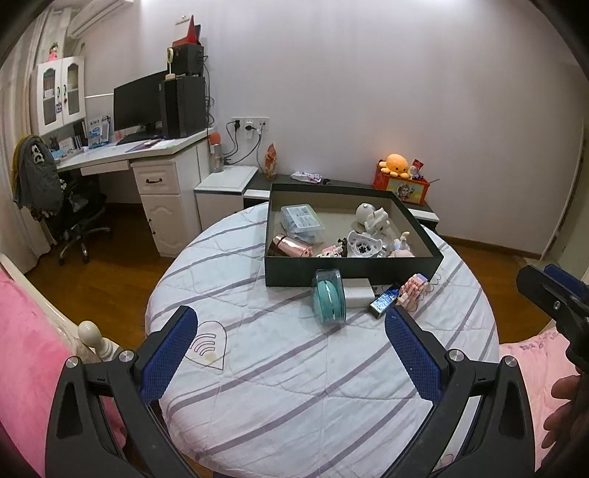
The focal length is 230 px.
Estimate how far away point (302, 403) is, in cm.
18.6
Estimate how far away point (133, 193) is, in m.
1.73
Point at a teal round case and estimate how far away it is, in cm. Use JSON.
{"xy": [328, 302], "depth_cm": 25.7}
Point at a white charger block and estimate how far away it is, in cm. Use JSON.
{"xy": [357, 292], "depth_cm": 28.8}
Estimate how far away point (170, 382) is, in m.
0.19
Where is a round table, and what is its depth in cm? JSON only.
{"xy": [295, 386], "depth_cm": 20.1}
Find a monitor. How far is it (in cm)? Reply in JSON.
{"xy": [140, 107], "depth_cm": 109.6}
